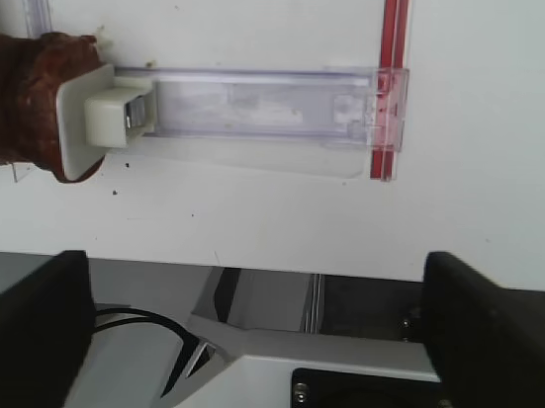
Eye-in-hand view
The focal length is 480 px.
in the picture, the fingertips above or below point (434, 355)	Above
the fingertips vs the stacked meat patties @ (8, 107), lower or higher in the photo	Lower
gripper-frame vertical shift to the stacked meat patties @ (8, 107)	2 cm up
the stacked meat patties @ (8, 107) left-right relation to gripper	Left
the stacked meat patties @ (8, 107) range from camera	19 cm
